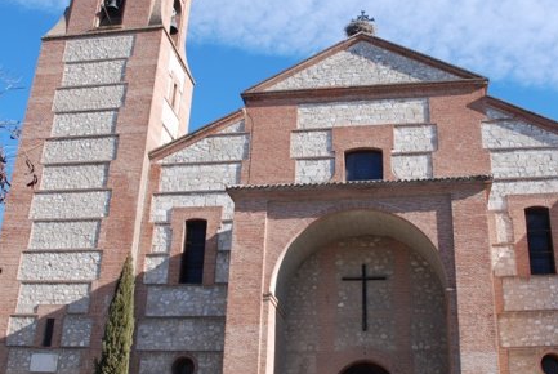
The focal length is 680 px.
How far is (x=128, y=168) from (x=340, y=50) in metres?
6.86

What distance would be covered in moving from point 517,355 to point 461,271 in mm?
2555

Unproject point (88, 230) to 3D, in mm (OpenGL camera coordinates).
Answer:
(-5121, -1163, -18653)

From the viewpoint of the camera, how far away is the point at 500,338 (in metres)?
15.5

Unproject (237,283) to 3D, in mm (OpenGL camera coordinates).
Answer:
(-933, -2191, -15604)

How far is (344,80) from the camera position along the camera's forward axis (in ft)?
62.4

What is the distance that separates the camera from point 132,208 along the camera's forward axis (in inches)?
727

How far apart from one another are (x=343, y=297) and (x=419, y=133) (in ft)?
15.6

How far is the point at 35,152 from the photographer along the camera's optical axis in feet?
66.3

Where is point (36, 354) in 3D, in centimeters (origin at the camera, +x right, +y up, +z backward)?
(-609, -420, -1751)

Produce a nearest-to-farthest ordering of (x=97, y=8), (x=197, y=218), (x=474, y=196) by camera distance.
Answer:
(x=474, y=196), (x=197, y=218), (x=97, y=8)

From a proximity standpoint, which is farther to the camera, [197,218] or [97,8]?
[97,8]

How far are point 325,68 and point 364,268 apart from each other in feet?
19.5

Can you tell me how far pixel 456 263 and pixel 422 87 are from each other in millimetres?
5668

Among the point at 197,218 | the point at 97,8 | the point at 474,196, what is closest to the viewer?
the point at 474,196

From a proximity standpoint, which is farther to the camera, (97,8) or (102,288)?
(97,8)

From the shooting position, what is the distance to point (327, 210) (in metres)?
16.0

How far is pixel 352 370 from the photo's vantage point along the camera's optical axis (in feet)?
54.3

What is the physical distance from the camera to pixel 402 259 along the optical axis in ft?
55.8

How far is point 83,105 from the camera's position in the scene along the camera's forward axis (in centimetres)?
2066

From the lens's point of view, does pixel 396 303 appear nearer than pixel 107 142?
Yes

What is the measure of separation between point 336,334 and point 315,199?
11.2 ft

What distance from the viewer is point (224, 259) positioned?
17634mm
